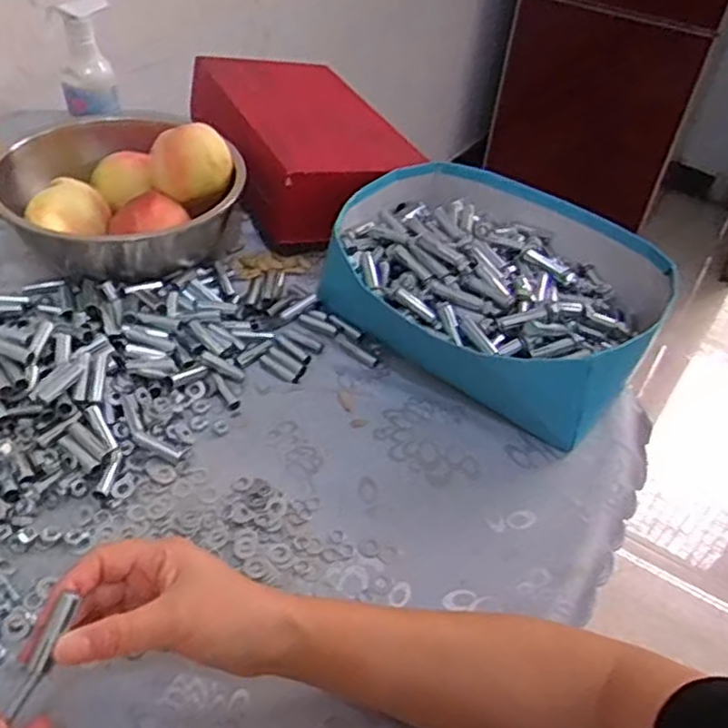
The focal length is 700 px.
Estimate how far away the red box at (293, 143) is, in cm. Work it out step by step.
Endpoints: (197, 57), (334, 222)
True span ≈ 25.6 cm
Span in pixels = √((334 - 197)² + (222 - 57)²) = 214 px
Depth = focal length · true span / span in pixels = 700 · 25.6 / 214 = 83.7 cm
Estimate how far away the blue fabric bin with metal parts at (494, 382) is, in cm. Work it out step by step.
Endpoints: (352, 196), (638, 366)
True span ≈ 31.9 cm
Span in pixels = √((638 - 352)² + (366 - 196)²) = 333 px
Depth = focal length · true span / span in pixels = 700 · 31.9 / 333 = 67.1 cm
